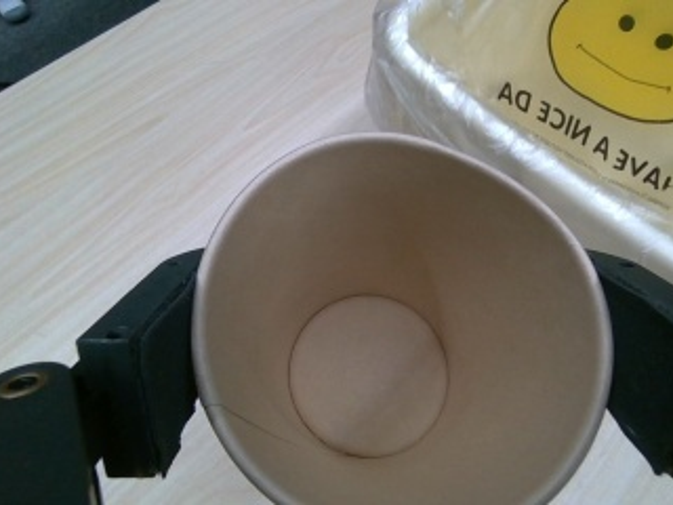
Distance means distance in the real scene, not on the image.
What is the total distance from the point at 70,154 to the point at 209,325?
32.3cm

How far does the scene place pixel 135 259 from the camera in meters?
0.299

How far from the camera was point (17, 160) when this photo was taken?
1.114ft

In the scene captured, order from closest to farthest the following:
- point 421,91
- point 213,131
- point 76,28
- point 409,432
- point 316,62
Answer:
point 409,432
point 421,91
point 213,131
point 316,62
point 76,28

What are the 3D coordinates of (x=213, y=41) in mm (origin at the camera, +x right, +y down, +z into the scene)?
(-104, -179, 389)

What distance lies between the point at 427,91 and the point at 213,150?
0.219 metres

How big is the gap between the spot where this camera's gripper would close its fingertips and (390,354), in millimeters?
42

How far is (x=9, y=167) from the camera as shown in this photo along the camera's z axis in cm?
33.7

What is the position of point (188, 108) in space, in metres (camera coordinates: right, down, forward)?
(-0.114, -0.111, 0.355)

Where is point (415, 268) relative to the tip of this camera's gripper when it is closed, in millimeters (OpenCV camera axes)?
(8, -3, 15)

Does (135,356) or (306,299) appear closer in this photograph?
(135,356)

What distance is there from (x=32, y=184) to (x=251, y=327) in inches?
12.20

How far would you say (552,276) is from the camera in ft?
0.282

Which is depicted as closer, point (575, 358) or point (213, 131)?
point (575, 358)

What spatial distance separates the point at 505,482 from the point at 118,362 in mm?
63

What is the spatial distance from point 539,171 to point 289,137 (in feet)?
0.755

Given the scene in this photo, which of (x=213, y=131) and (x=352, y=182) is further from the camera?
(x=213, y=131)

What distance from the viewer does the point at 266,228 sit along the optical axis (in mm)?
92

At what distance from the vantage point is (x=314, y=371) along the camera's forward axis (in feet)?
0.478

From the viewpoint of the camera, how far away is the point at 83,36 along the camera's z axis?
4.474 feet

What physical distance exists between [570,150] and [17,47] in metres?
1.602

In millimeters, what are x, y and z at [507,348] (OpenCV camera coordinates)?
(38, 21, 99)

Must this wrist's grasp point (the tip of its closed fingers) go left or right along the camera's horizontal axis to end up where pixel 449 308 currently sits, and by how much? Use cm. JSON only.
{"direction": "right", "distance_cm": 1.8}

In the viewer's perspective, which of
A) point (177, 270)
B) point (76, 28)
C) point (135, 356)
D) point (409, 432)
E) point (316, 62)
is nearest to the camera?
point (135, 356)

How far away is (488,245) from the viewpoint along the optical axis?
9.7 cm

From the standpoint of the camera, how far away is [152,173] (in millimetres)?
329

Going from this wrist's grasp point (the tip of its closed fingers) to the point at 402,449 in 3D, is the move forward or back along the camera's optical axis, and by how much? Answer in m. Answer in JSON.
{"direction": "forward", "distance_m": 0.019}
